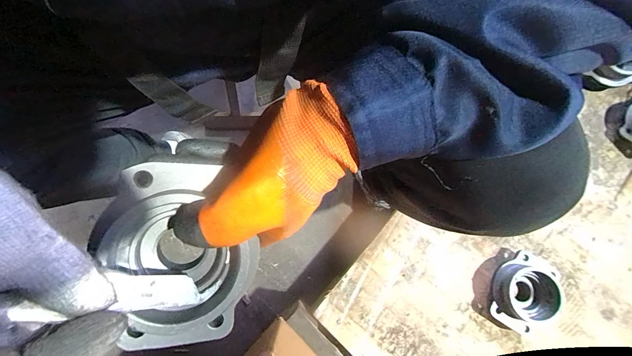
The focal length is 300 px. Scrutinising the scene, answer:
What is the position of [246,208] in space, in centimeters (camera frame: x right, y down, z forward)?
(-3.7, 1.6, 16.0)

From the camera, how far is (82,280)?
0.442 ft

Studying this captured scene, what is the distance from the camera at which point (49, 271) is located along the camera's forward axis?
0.124 m

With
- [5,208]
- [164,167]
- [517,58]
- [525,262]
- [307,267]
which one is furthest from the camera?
[307,267]

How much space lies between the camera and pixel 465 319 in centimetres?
49.7

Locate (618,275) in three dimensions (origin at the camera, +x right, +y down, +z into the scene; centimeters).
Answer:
(50.3, 16.1, 50.4)

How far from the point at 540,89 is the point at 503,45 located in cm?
3.2

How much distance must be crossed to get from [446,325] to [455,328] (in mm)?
15

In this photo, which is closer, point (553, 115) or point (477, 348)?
point (553, 115)

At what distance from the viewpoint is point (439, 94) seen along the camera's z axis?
0.513ft

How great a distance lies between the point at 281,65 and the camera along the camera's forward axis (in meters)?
0.261

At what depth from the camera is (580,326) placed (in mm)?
493

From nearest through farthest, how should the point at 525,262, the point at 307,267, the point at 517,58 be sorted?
1. the point at 517,58
2. the point at 525,262
3. the point at 307,267

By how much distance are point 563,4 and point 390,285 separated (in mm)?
451

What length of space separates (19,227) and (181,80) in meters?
0.174

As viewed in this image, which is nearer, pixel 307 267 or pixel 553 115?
pixel 553 115

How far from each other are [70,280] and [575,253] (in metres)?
0.668

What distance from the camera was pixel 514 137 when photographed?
0.166 metres

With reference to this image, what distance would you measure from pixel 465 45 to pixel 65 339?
22.5cm

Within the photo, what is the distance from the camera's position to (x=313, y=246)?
62.5cm

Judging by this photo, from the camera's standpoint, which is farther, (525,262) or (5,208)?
(525,262)

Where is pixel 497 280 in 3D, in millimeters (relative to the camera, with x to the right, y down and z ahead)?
(288, 162, 480)

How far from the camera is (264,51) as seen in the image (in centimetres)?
24.0
